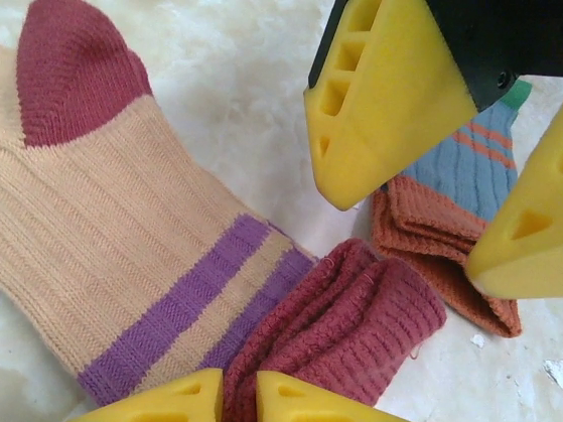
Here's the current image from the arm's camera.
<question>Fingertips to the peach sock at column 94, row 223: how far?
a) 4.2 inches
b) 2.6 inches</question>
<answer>b</answer>
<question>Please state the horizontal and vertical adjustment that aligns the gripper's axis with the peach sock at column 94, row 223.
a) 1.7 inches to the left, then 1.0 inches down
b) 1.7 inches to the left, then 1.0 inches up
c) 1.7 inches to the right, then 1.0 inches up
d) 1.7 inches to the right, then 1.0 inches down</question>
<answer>b</answer>
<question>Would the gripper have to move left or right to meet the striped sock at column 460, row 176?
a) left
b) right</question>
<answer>b</answer>
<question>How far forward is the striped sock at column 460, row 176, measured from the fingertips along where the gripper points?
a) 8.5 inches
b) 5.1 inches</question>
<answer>b</answer>
